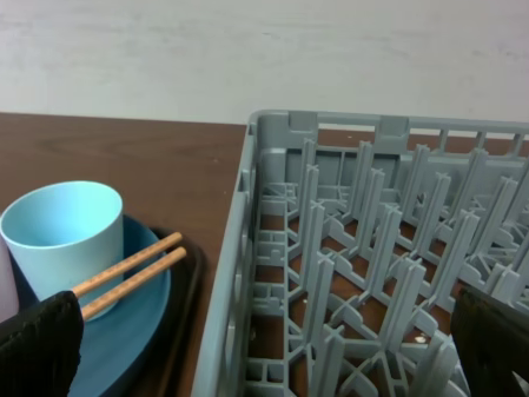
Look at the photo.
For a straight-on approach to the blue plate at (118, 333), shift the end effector 102 mm left and 142 mm down.
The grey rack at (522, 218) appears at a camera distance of 394 mm.
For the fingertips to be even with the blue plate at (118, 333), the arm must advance 132 mm.
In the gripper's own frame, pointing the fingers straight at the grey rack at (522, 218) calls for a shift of 273 mm right and 126 mm down.
